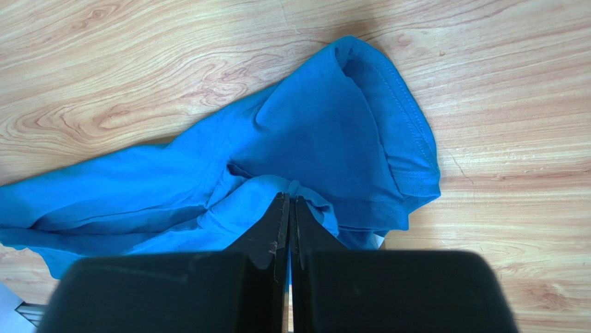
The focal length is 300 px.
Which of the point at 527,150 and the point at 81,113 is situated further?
the point at 81,113

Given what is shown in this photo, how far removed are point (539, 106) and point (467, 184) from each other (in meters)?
0.07

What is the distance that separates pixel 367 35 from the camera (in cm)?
18.9

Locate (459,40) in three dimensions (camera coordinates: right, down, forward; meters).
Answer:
(0.101, -0.075, 0.178)

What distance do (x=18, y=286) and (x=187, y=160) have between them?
0.65 m

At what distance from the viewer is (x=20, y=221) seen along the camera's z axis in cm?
40.5

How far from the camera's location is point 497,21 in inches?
6.61

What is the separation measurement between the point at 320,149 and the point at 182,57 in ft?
0.42

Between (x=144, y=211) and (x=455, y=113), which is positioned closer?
(x=455, y=113)

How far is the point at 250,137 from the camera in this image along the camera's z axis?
23.4cm

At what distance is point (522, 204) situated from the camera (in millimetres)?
228

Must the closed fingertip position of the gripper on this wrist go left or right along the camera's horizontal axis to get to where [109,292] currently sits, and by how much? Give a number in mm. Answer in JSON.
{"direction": "left", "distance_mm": 19}

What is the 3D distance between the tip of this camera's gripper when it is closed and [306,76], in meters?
0.08

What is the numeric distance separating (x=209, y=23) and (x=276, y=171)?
123 millimetres

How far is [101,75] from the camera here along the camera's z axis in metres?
0.26

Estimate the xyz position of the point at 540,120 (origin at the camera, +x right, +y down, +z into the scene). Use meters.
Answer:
(0.162, -0.029, 0.191)

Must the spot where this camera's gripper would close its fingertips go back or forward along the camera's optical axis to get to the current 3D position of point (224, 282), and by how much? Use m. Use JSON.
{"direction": "back", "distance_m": 0.117}

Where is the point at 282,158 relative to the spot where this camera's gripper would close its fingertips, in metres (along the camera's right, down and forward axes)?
(-0.007, -0.023, 0.097)

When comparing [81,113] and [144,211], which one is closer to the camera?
[81,113]

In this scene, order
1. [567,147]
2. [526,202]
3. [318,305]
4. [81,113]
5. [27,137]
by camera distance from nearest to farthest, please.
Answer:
[318,305]
[567,147]
[526,202]
[81,113]
[27,137]

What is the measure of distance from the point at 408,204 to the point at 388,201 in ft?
0.05

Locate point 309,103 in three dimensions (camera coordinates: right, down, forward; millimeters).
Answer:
(12, -43, 207)

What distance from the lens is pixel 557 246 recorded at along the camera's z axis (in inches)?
9.49

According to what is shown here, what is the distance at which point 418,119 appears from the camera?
20.6cm

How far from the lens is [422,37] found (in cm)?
18.2

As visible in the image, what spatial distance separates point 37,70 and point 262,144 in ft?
0.75

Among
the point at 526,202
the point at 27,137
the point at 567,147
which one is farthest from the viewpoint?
the point at 27,137
